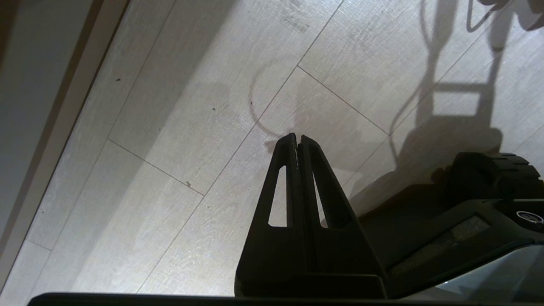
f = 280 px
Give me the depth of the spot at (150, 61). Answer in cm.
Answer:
41.3 centimeters
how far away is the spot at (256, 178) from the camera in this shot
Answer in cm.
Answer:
48.8 centimeters
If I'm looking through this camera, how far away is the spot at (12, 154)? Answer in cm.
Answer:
42.6 centimeters
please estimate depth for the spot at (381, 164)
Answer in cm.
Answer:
47.2 centimeters
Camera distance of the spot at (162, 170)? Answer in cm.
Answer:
48.3 centimeters
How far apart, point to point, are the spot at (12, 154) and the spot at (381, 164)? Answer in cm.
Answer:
58.9 centimeters
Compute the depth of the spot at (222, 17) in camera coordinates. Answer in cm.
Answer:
38.9 centimeters
